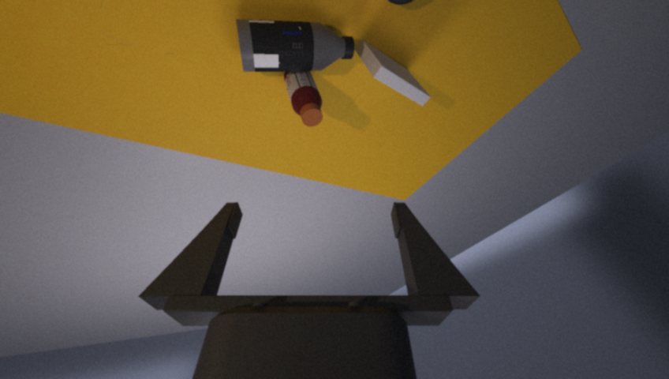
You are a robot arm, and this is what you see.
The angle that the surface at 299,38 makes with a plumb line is 47°.
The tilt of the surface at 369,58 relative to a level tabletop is 90°.
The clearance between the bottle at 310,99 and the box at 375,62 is 7.9 centimetres.
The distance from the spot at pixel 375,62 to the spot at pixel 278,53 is 13.5 centimetres.
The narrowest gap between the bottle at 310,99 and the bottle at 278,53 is 0.6 centimetres.
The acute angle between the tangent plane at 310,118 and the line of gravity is 90°.
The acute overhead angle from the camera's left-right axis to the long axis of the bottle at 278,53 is 8°.
